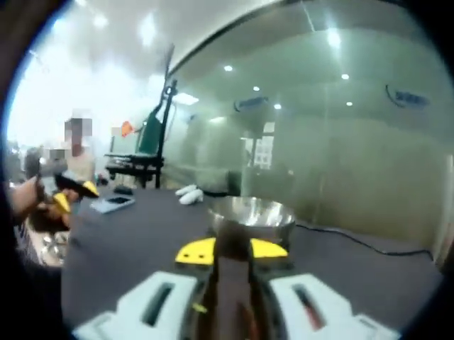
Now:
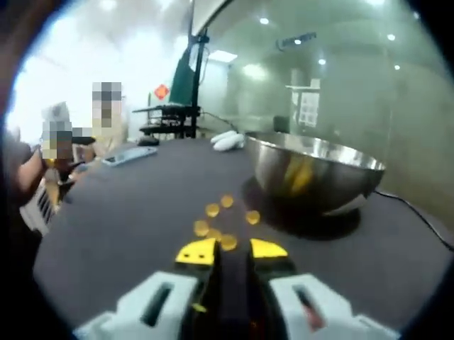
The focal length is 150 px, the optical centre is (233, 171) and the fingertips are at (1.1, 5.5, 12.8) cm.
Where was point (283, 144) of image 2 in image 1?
[231, 207]
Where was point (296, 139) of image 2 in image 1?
[241, 201]
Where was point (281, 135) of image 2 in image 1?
[230, 199]
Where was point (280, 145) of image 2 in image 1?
[229, 208]
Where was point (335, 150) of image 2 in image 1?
[267, 209]
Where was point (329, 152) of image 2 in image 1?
[262, 211]
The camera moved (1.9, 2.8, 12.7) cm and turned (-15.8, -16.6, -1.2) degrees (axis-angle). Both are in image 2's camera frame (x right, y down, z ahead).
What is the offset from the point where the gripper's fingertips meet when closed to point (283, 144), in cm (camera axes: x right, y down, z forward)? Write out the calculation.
Same point in image 1: (231, 207)
Lens distortion: too large to triangulate
Depth by eye ≈ 24.8 cm
Right of the camera ≈ 8.8 cm
Down from the camera ≈ -4.7 cm
From the fingertips = (right, down, depth) - fingertips = (8.8, -4.7, 24.8) - (1.1, 5.5, 12.8) = (7.7, -10.2, 12.0) cm
If I closed now, would that point be between the fingertips? no
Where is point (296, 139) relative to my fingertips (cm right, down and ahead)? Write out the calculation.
Same point in image 1: (241, 201)
Lens distortion: too large to triangulate
Depth by eye ≈ 25.0 cm
Right of the camera ≈ 11.4 cm
Down from the camera ≈ -5.8 cm
From the fingertips = (right, down, depth) - fingertips = (11.4, -5.8, 25.0) - (1.1, 5.5, 12.8) = (10.3, -11.3, 12.2) cm
If I closed now, would that point be between the fingertips? no
